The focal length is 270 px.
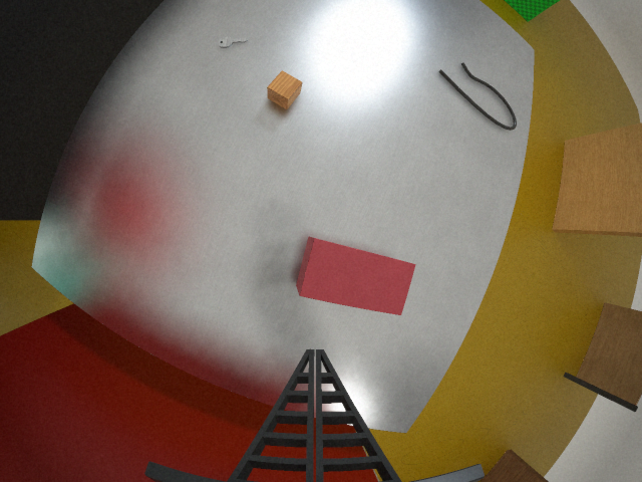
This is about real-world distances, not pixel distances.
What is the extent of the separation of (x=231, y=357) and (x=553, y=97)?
7.474 ft

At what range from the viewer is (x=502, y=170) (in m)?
0.364

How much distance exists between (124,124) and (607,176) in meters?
1.953

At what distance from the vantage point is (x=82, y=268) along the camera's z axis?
26.5 centimetres

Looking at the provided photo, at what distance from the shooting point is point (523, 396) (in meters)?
1.241

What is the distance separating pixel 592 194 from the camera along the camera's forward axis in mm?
919

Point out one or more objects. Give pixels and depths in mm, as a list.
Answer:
- key (230, 41): 280 mm
- block (353, 277): 276 mm

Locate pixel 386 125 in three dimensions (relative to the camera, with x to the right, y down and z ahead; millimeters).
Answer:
(88, -155, 326)

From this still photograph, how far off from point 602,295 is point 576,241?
0.953 m

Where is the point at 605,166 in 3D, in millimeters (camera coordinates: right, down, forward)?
(1624, -427, 840)

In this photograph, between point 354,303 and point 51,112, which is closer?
point 354,303

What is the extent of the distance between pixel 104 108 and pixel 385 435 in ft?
5.053

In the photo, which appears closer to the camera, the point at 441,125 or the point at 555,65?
the point at 441,125

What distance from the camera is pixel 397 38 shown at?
322 millimetres

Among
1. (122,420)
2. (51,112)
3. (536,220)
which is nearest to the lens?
(122,420)

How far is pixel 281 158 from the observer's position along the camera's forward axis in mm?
306

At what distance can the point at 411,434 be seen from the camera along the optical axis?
42.57 inches

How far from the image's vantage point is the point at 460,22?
1.123ft
